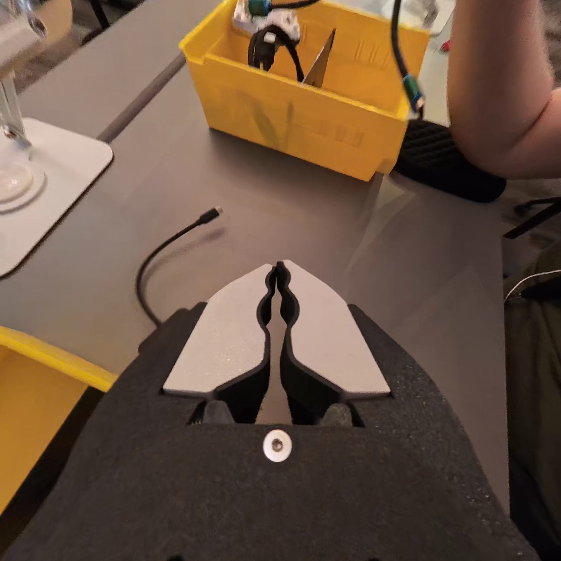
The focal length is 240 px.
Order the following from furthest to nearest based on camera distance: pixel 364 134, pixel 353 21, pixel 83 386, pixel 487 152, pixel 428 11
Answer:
pixel 428 11
pixel 353 21
pixel 487 152
pixel 364 134
pixel 83 386

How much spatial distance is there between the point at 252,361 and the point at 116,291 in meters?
0.26

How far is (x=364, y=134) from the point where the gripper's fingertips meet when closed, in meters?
0.25

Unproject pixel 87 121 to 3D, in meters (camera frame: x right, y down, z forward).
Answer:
(-0.291, -0.239, 0.355)

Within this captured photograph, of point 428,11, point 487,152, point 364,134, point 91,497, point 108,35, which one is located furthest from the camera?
point 428,11

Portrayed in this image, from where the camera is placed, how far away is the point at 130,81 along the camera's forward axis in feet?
1.31

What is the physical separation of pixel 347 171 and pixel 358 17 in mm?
224

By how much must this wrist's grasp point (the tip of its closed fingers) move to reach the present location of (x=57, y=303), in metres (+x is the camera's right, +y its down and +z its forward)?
(-0.238, 0.033, 0.109)

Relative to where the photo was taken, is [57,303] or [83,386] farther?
[57,303]

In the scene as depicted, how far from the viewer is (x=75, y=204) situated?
0.30 metres

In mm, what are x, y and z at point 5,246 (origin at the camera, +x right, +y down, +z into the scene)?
(-312, -39, 267)

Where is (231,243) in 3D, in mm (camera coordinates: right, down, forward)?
(-62, -46, 297)

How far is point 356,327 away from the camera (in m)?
0.09

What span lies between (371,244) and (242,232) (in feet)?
0.56

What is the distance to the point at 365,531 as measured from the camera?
0.04m

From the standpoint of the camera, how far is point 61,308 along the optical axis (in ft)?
0.82

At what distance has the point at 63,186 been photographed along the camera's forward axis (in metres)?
0.30

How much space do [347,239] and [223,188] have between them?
186mm

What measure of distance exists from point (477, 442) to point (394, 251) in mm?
219

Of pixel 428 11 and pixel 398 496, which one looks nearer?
pixel 398 496

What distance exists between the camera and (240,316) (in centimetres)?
8.8

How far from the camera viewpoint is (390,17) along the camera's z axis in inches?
24.15

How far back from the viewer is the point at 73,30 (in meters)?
1.61

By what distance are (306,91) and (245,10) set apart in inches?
7.36

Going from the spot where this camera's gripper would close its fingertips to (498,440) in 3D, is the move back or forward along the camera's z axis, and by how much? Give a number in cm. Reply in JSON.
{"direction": "forward", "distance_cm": 9.3}

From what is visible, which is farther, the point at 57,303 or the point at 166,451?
the point at 57,303

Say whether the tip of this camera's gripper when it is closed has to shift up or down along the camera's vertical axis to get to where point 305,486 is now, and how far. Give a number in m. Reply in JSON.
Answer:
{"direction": "down", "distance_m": 0.047}
